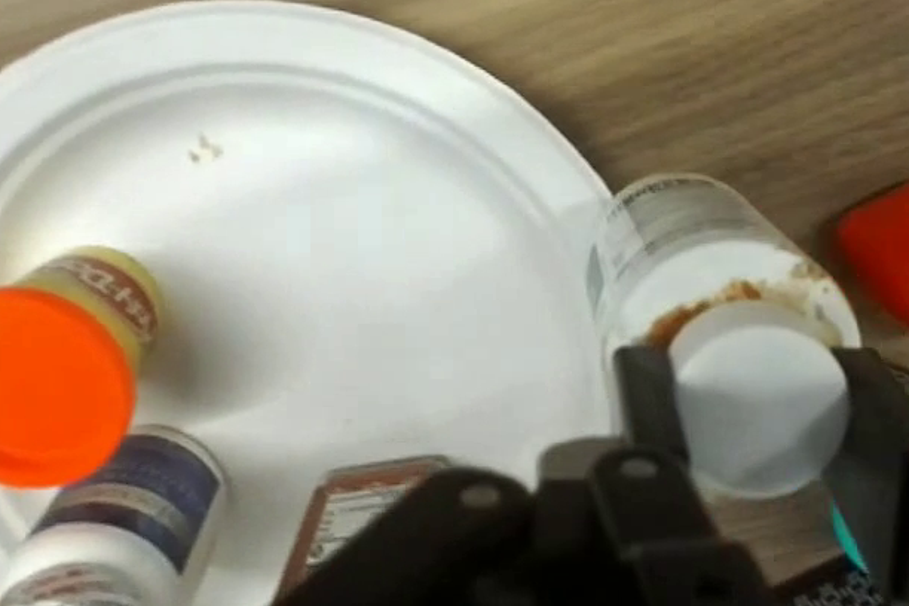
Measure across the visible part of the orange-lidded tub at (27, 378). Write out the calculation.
Physical size: about 5.0 cm
Opposite edges: (10, 287), (90, 473)
Size in pixels = sqrt((90 - 10)^2 + (473 - 287)^2) = 202 px
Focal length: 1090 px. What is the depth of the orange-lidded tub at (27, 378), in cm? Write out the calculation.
Distance from the camera = focal length * physical size / size in pixels = 1090 * 5.0 / 202 = 27.0 cm
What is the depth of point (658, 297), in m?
0.17
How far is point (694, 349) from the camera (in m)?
0.16
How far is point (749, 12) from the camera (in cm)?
28.8
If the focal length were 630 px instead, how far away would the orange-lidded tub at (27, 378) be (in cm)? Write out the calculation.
Distance from the camera = focal length * physical size / size in pixels = 630 * 5.0 / 202 = 15.6 cm
